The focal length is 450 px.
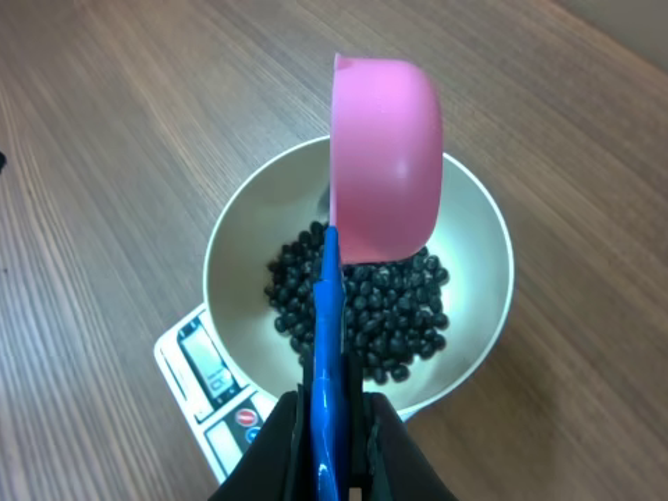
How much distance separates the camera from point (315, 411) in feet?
0.265

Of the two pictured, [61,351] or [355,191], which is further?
[61,351]

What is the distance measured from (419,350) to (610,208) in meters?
0.192

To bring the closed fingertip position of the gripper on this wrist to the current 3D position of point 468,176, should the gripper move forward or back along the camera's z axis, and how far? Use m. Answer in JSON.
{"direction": "forward", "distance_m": 0.157}

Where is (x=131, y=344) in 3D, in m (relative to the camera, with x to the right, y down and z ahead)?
(-0.161, 0.075, 0.359)

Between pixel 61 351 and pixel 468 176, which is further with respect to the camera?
pixel 61 351

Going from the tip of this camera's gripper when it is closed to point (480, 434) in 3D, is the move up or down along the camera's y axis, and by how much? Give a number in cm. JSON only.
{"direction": "down", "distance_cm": 8.5}

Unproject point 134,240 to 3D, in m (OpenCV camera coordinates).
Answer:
(-0.176, -0.009, 0.399)

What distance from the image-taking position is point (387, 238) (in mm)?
143

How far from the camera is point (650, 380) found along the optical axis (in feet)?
0.943

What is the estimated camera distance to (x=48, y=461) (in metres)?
0.333

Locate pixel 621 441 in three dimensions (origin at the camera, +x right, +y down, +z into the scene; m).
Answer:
(0.179, 0.119, 0.277)

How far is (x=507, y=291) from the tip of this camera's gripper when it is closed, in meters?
0.156

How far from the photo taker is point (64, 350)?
14.45 inches

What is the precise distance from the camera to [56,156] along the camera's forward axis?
0.455 meters

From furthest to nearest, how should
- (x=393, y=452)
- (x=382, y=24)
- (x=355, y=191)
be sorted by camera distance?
(x=382, y=24)
(x=355, y=191)
(x=393, y=452)

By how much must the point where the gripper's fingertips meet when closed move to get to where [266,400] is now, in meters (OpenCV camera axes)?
(-0.045, 0.065, 0.207)

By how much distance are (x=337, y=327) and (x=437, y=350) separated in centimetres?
19.9

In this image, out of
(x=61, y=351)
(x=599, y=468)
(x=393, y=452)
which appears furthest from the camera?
(x=61, y=351)

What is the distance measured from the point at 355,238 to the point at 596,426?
9.50 inches

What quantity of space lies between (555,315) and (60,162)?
471 millimetres

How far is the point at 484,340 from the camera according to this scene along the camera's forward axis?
0.734 ft

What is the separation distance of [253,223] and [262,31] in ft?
0.934

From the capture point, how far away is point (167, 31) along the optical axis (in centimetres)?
50.4

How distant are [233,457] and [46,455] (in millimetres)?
155

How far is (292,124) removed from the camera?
0.420 metres

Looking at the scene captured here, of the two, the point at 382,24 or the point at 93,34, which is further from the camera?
the point at 93,34
